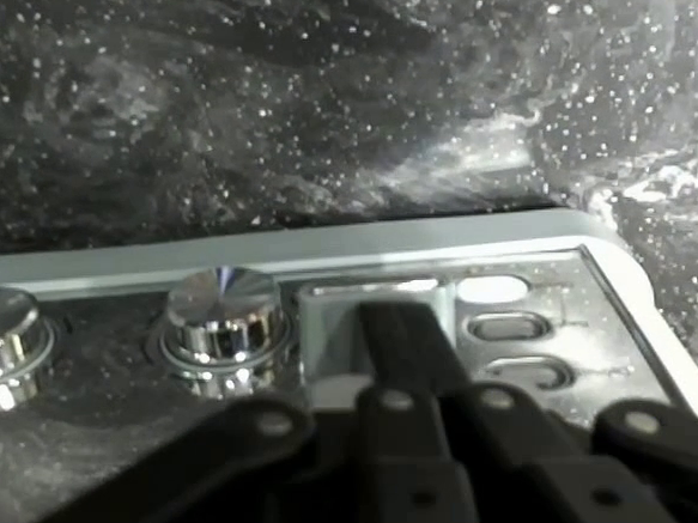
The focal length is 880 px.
Prompt: Estimate how far pixel (150, 219) lies from the small oval button at (492, 287) in the physical scene. No need to be exact.
Response: Around 0.09 metres.

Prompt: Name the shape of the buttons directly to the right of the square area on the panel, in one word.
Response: Oval

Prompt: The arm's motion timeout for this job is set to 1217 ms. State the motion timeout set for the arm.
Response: 1217 ms

Prompt: Is pixel (174, 177) in excess of 0.1 metres from the lens? Write 1 for yes and 0 for no.
Response: 1

Prompt: Range to the small oval button at (492, 287)? No need to be exact.
Response: Around 0.22 metres.

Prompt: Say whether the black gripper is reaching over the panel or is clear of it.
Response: The black gripper is reaching over the panel.

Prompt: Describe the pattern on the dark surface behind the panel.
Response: White specks and cloudy swirls

